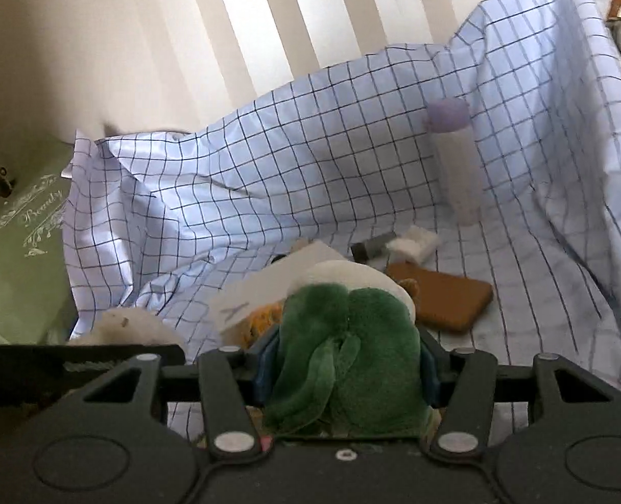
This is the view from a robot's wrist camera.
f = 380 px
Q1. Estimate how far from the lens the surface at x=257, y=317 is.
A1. About 0.400 metres

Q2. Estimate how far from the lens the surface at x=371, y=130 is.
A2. About 0.584 metres

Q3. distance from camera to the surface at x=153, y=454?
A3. About 0.052 metres

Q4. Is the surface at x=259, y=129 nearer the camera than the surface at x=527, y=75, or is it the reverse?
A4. The surface at x=527, y=75

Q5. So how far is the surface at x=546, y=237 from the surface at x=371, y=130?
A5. About 0.316 metres

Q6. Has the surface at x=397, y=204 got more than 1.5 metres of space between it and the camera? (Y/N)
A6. N

